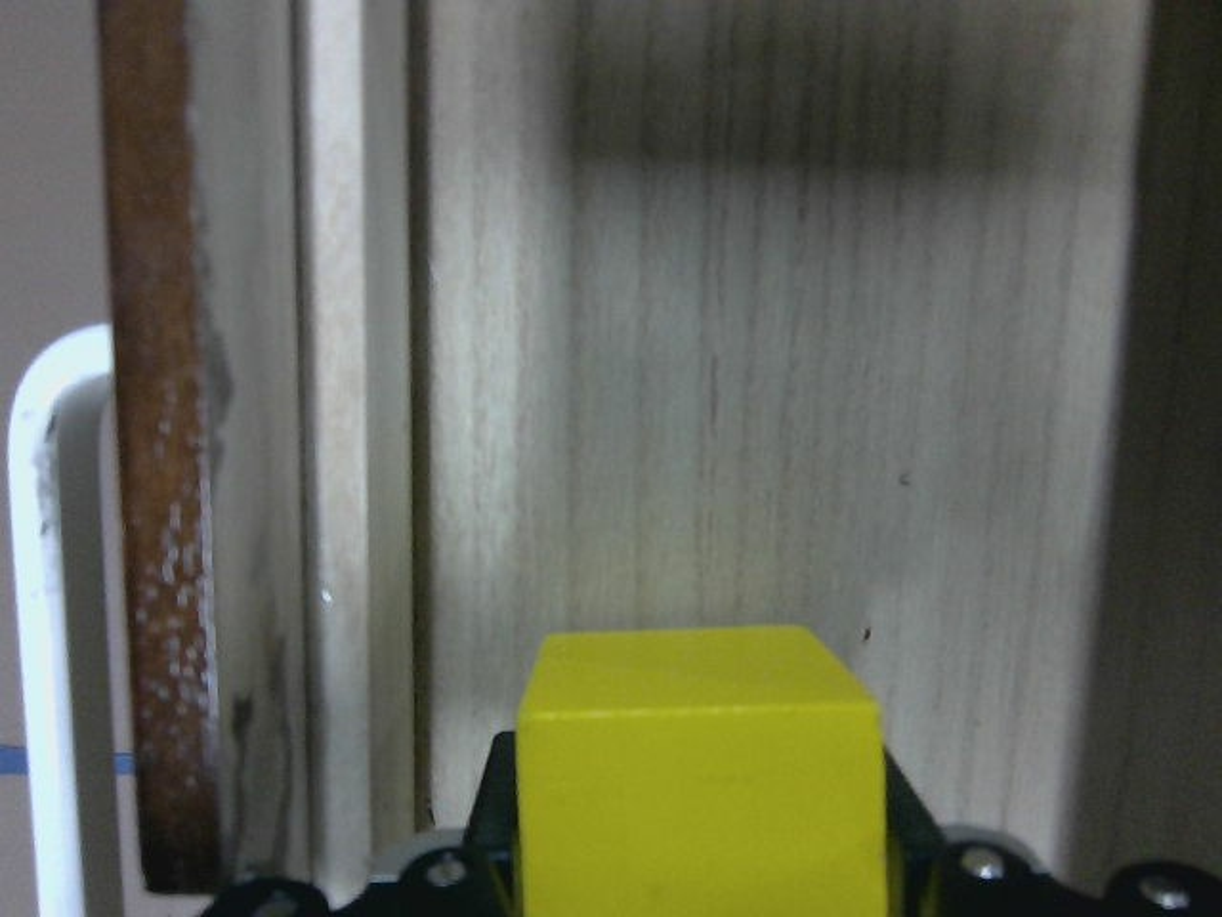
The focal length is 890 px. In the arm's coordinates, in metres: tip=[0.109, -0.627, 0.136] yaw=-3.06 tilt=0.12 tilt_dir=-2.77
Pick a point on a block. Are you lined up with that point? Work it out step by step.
Block: pixel (701, 765)
Where the gripper would land: (684, 779)
Offset right in the image ~ -0.004 m
Offset up in the image ~ 0.018 m
Image right, in the arm's axes = (cos(yaw), sin(yaw)) = (cos(-3.06), sin(-3.06)) = (-0.997, -0.082)
Image up, in the arm's axes = (-sin(yaw), cos(yaw)) = (0.082, -0.997)
Move = offset right * image right + offset up * image up = -0.004 * (-0.997, -0.082) + 0.018 * (0.082, -0.997) = (0.005, -0.018) m
New position = tip + move = (0.109, -0.627) + (0.005, -0.018) = (0.114, -0.645) m
Length of the move = sqrt(0.005**2 + (-0.018)**2) = 0.019 m
Lined up (within 0.02 m)? 0.019 < 0.02, so yes
